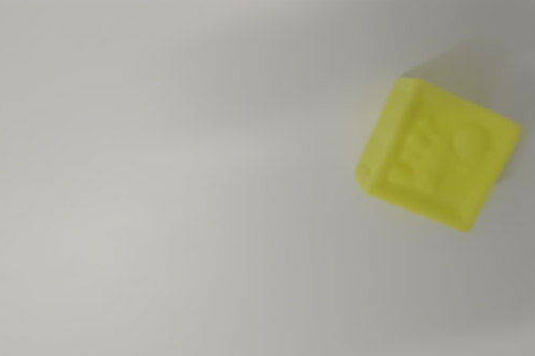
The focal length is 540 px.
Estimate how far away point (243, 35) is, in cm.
27.3
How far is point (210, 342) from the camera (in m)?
0.328
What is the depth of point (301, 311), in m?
0.322
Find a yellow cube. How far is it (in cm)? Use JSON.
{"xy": [439, 149], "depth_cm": 24.0}
